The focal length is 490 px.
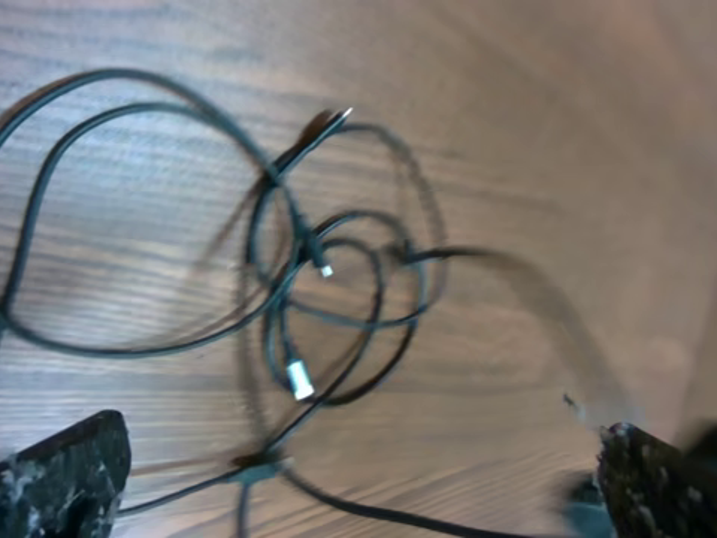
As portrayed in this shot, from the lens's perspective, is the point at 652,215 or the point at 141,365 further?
the point at 652,215

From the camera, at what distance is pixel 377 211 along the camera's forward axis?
35.1 cm

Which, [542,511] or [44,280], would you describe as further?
[542,511]

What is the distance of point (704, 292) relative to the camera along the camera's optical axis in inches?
32.78

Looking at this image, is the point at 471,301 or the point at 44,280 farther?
the point at 471,301

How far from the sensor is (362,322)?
36.3 cm

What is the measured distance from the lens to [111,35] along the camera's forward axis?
233 mm

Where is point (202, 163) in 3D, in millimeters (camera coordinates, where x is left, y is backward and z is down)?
(86, -270, -58)

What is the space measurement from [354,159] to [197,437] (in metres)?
0.205

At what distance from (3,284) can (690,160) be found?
80.7 centimetres

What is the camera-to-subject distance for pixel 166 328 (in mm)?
276

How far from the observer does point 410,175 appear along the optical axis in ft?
1.191

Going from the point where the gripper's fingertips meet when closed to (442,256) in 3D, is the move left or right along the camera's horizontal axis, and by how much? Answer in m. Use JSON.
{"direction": "right", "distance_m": 0.069}

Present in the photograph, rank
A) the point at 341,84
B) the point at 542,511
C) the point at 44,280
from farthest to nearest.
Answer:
the point at 542,511
the point at 341,84
the point at 44,280

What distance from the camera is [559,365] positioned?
1.845ft

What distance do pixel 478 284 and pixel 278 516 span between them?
251 millimetres

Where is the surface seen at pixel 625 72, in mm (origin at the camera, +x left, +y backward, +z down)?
(-295, -525, -217)

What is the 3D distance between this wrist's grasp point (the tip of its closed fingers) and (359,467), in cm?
32.2

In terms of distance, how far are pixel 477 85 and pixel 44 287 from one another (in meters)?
0.330

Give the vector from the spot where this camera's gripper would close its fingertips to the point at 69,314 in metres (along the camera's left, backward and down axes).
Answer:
(0.146, -0.150, -0.011)

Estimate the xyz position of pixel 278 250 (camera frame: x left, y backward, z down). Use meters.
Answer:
(0.050, -0.309, -0.012)

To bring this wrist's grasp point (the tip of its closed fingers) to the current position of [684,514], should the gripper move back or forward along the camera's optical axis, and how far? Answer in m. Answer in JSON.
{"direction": "back", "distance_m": 0.025}

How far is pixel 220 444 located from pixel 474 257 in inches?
10.01

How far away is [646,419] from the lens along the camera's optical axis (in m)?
0.777

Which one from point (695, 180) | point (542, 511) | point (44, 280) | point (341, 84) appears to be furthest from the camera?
point (695, 180)

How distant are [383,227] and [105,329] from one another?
0.192m

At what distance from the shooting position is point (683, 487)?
0.231ft
